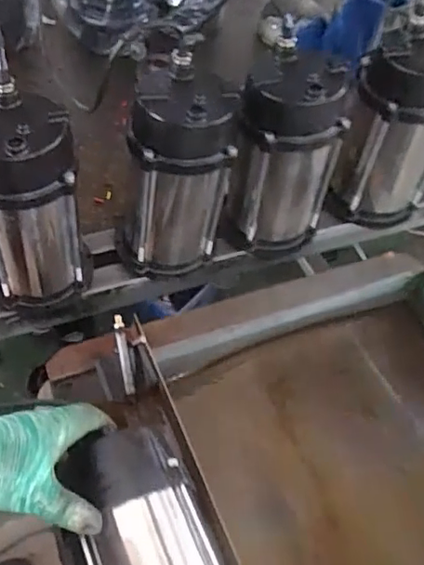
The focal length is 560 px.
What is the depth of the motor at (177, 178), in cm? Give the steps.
Opposite edges: (189, 55), (166, 275)
True span ≈ 27.6 cm
Span in the image = √((189 − 166)² + (275 − 55)²) = 221 px
Depth = focal length × true span ÷ span in the image = 560 × 27.6 ÷ 221 = 69.9 cm
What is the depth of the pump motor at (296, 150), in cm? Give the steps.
Opposite edges: (295, 48), (266, 256)
True span ≈ 27.4 cm
Span in the image = √((295 − 266)² + (256 − 48)²) = 210 px
Depth = focal length × true span ÷ span in the image = 560 × 27.4 ÷ 210 = 73.1 cm
